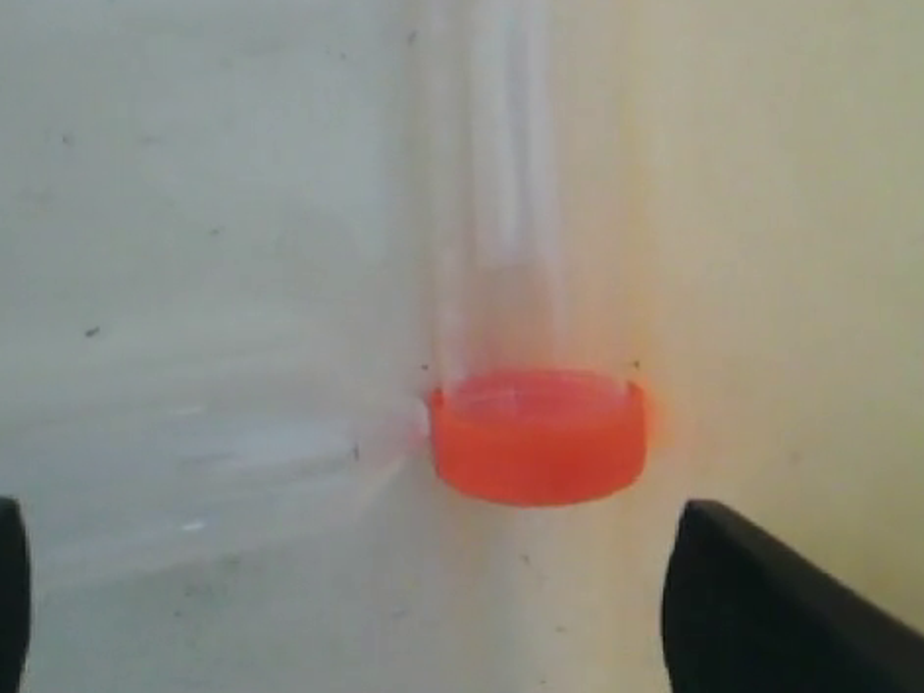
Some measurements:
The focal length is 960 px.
### Need depth of the orange-red cap from the camera. Answer in cm. Format: JSON
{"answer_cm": 15.4}

### how much do we translate the arm in the plane normal to the approach direction to target the orange-red cap
Answer in cm. Format: JSON Positive means left and down.
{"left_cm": -2.7, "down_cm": 0.0}

